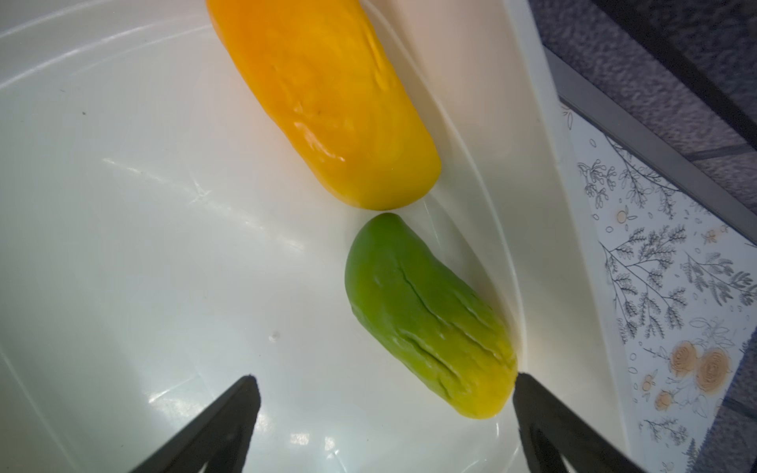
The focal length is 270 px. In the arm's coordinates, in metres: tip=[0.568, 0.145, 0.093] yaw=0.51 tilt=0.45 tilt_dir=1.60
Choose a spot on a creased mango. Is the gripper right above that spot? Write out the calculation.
Creased mango: at (426, 324)
Going straight down, the gripper lands at: (359, 321)
Gap right in the image ≈ 0.025 m
Gap up in the image ≈ 0.014 m
Image right, in the arm's axes = (cos(yaw), sin(yaw)) = (cos(0.51), sin(0.51)) = (0.873, 0.488)
Image up, in the arm's axes = (-sin(yaw), cos(yaw)) = (-0.488, 0.873)
Move = gap right × image right + gap up × image up = 0.025 × (0.873, 0.488) + 0.014 × (-0.488, 0.873) = (0.015, 0.024) m
New position = tip + move = (0.568, 0.145) + (0.015, 0.024) = (0.583, 0.169) m
Distance to move = √(0.015² + 0.024²) = 0.028 m
Lined up (within 0.02 m)? 0.028 ≥ 0.02, so no
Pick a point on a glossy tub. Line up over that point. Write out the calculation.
Glossy tub: at (123, 205)
Going straight down, the gripper lands at: (359, 321)
Gap right in the image ≈ -0.117 m
Gap up in the image ≈ 0.063 m
Image right, in the arm's axes = (cos(yaw), sin(yaw)) = (cos(0.51), sin(0.51)) = (0.873, 0.488)
Image up, in the arm's axes = (-sin(yaw), cos(yaw)) = (-0.488, 0.873)
Move = gap right × image right + gap up × image up = -0.117 × (0.873, 0.488) + 0.063 × (-0.488, 0.873) = (-0.133, -0.002) m
New position = tip + move = (0.568, 0.145) + (-0.133, -0.002) = (0.435, 0.143) m
Distance to move = √((-0.133)² + (-0.002)²) = 0.133 m
Lined up before moving (within 0.02 m)? 0.133 ≥ 0.02, so no
